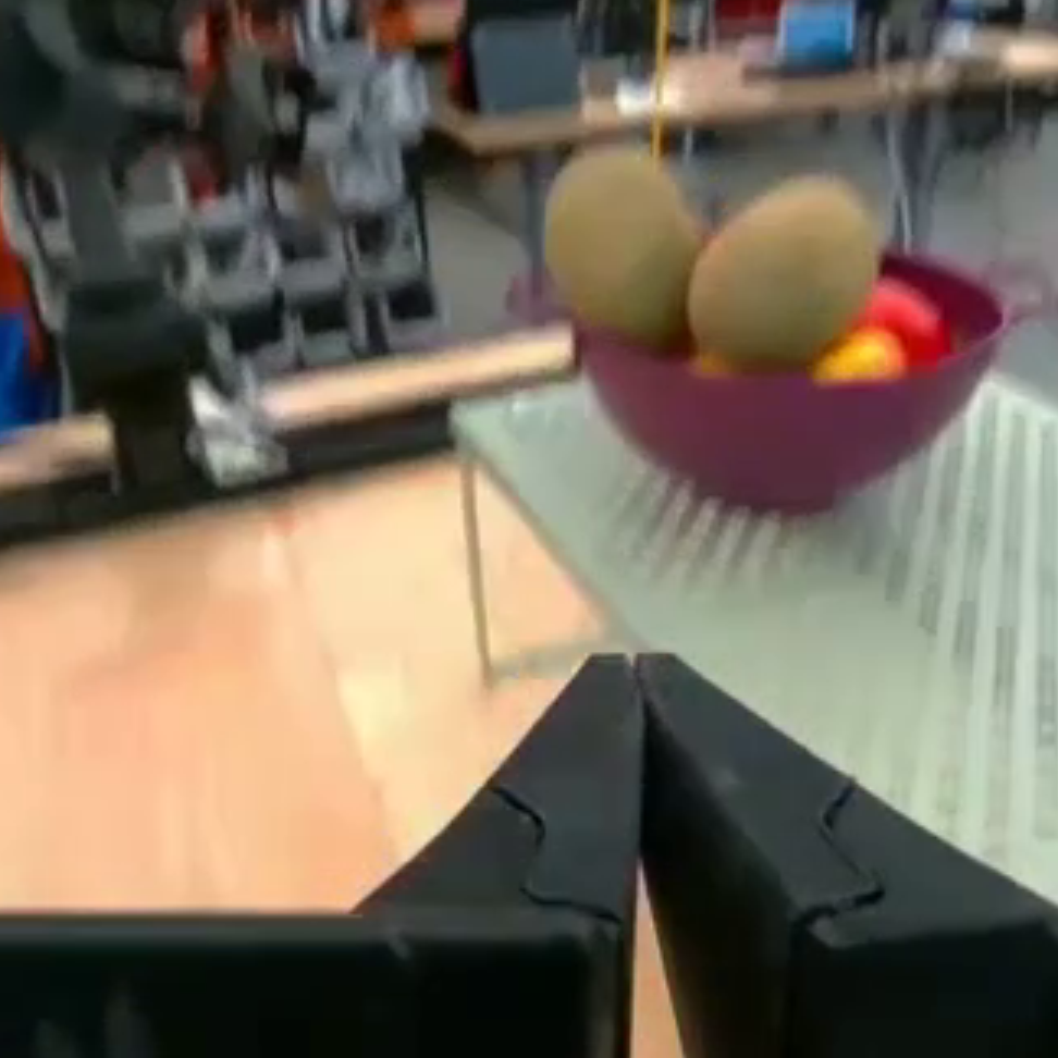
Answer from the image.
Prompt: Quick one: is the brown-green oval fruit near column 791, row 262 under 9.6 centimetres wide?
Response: Yes

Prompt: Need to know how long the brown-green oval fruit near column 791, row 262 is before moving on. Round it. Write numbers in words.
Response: Seven centimetres

